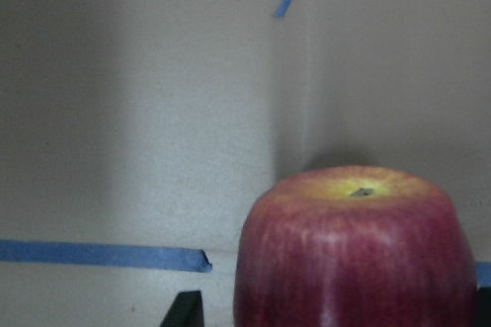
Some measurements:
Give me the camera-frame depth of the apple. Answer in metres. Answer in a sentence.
In camera coordinates, the apple has a depth of 0.121 m.
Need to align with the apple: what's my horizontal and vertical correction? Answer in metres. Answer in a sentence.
Centering the claw on the apple means moving it 0.003 m right and 0.023 m up.
